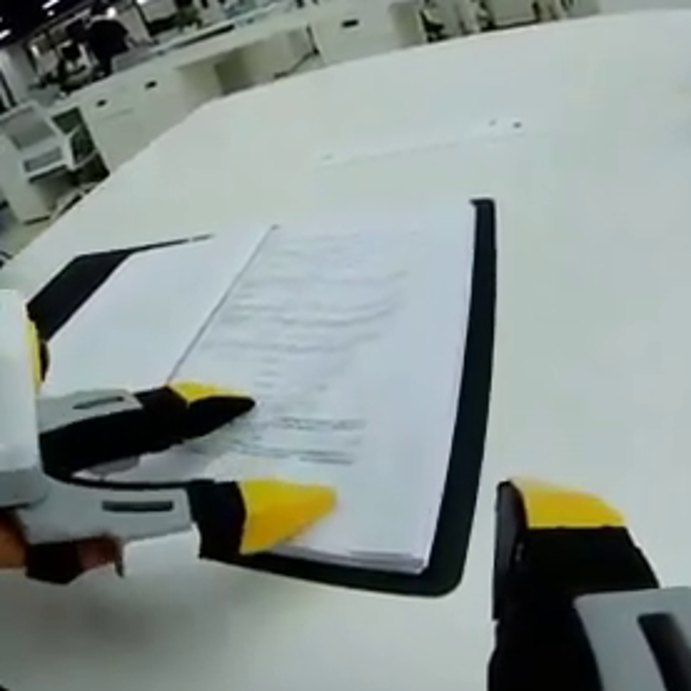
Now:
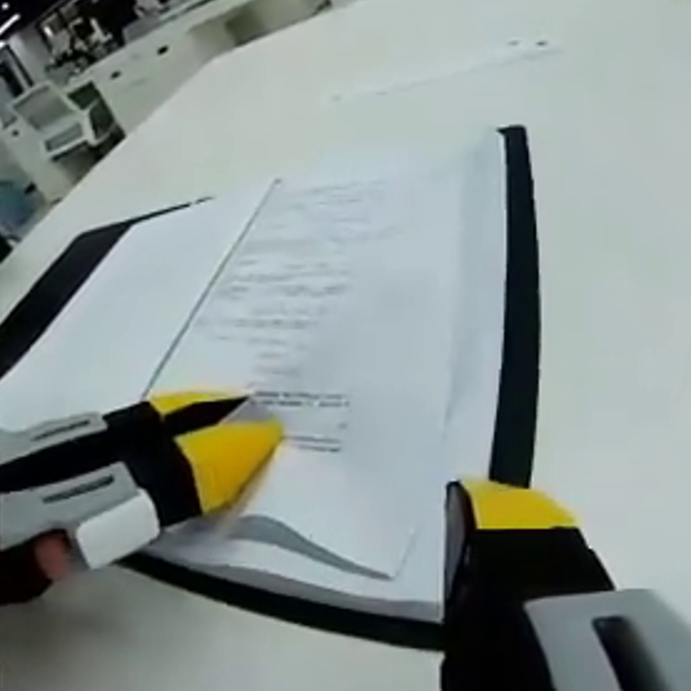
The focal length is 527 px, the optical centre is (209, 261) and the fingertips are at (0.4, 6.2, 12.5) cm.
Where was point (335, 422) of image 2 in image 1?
[326, 439]
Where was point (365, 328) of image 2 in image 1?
[350, 358]
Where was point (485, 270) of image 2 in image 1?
[451, 321]
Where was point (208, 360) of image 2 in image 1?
[214, 372]
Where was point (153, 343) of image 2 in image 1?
[162, 358]
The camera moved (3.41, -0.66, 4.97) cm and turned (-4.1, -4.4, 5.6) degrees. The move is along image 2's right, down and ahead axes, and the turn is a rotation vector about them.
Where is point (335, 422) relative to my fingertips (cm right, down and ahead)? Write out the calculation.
In image 1: (326, 439)
Lens distortion: small
Corrected for the turn = (326, 439) rotated by (4.1, 4.4, -5.6) degrees = (381, 387)
Disparity in x = 381 - 335 = 46 px
Pixels from centre = 381 - 209 = 172 px
Depth = (focal length * move right - pixels from centre * move ahead) / disparity = (527 * 3.41 - 172 * 4.97) / 46 = (1797.07 - 854.84) / 46 = 942.23 / 46 = 20.5 cm
Right of the camera: about 5.2 cm
Down from the camera: about 6.6 cm
Offset = (right, down, depth) - fingertips = (5.2, 6.6, 20.5) - (0.4, 6.2, 12.5) = (4.8, 0.4, 8.0) cm
Between the fingers? no
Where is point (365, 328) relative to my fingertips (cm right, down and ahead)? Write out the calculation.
In image 1: (350, 358)
Lens distortion: small
Corrected for the turn = (350, 358) rotated by (4.1, 4.4, -5.6) degrees = (400, 305)
Disparity in x = 400 - 365 = 35 px
Pixels from centre = 400 - 209 = 191 px
Depth = (focal length * move right - pixels from centre * move ahead) / disparity = (527 * 3.41 - 191 * 4.97) / 35 = (1797.07 - 949.27) / 35 = 847.8 / 35 = 24.2 cm
Right of the camera: about 7.4 cm
Down from the camera: about 3.2 cm
Offset = (right, down, depth) - fingertips = (7.4, 3.2, 24.2) - (0.4, 6.2, 12.5) = (7.0, -3.0, 11.7) cm
Between the fingers? no
